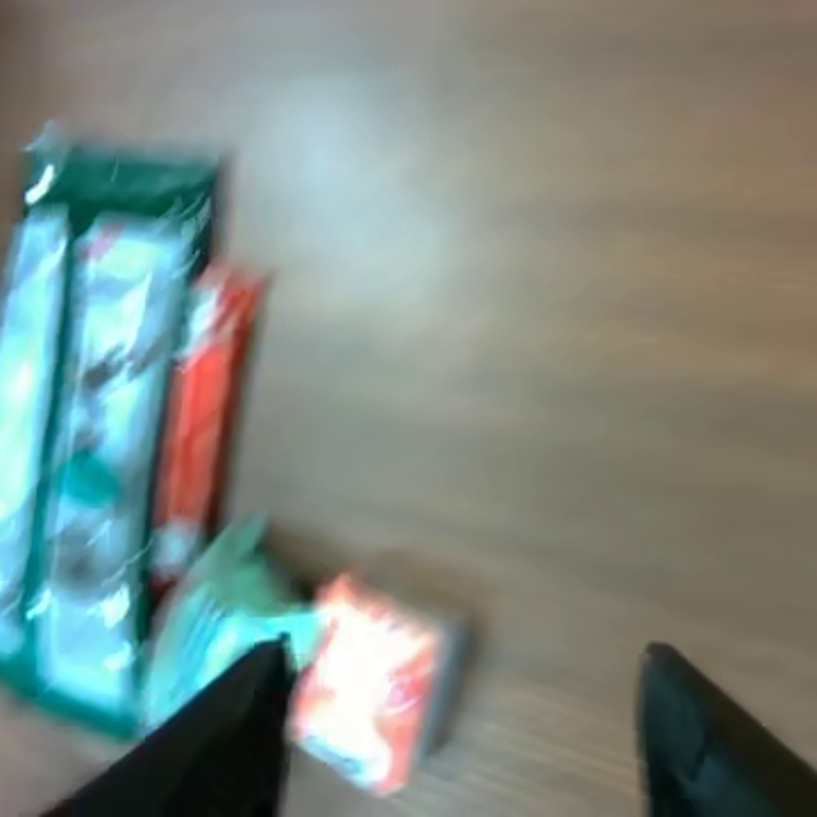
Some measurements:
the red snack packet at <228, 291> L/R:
Left
